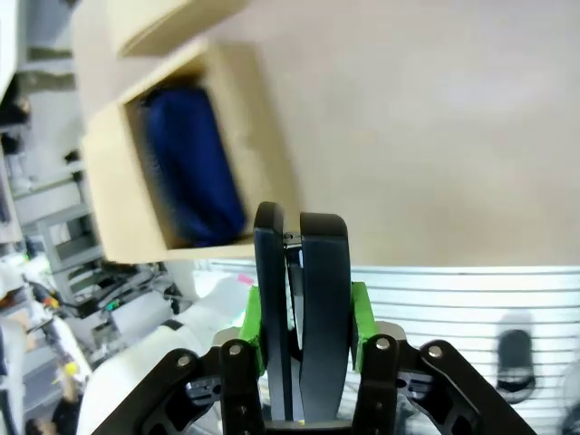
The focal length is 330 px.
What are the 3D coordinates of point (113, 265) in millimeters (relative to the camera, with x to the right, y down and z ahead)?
(-1213, 283, 2050)

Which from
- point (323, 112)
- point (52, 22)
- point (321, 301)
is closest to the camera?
point (321, 301)

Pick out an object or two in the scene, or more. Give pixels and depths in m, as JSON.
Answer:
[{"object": "box", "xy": [107, 186], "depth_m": 0.474}, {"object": "stapler", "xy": [317, 263], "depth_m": 0.123}]

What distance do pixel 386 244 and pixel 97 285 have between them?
81.66 inches

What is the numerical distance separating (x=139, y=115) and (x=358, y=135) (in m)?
0.30

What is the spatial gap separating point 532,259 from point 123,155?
0.53 meters

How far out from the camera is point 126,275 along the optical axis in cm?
209.0

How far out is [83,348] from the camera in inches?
67.34

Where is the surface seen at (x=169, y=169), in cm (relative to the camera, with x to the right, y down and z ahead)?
(-14.9, -6.9, 38.7)

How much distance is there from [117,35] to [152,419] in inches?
17.83

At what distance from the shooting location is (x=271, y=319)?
12.5 cm

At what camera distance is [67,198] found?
230.1cm

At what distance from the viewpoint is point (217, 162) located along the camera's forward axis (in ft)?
1.38

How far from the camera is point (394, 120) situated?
1.025 ft

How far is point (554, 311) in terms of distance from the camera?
391 mm

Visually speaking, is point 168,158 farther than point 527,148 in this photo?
Yes

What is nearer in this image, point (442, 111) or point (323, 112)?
point (442, 111)

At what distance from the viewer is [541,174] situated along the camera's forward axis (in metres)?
0.25
